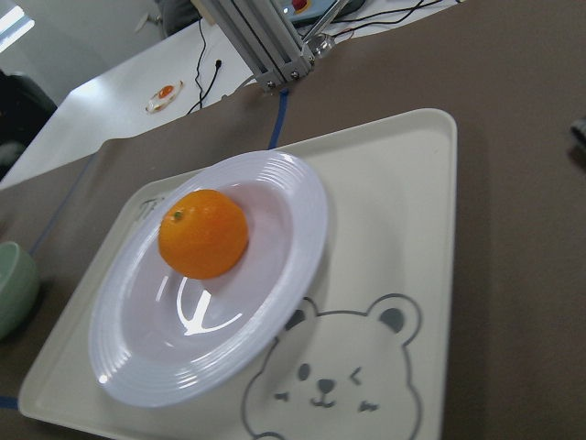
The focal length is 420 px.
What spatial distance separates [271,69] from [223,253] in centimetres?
24.7

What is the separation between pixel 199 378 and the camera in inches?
11.28

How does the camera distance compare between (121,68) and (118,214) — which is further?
(121,68)

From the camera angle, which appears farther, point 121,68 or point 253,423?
point 121,68

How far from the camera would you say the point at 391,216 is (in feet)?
0.99

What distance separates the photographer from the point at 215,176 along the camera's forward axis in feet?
1.38

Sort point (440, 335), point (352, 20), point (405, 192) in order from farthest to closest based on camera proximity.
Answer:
point (352, 20) → point (405, 192) → point (440, 335)

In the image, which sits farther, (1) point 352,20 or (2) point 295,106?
(1) point 352,20

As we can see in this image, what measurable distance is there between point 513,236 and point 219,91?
71.1cm

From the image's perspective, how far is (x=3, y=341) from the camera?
486 mm

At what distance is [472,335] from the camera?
22.9 centimetres

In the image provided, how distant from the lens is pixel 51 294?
0.49 meters

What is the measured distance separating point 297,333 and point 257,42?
12.81 inches

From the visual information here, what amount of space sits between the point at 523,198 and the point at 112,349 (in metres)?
0.33

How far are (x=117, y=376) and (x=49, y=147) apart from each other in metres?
1.11

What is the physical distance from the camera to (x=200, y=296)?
1.179ft

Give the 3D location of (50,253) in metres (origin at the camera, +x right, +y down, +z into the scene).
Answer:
(-0.321, 0.046, 0.558)

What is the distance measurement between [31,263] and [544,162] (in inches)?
20.37

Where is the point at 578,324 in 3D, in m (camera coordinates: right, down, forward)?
(0.140, 0.052, 0.207)

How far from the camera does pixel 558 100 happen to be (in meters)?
0.29

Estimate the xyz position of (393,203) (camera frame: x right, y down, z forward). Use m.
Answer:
(0.073, -0.011, 0.308)

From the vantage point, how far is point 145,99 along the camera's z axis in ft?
3.44

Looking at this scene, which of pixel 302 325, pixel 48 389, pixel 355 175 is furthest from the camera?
pixel 48 389
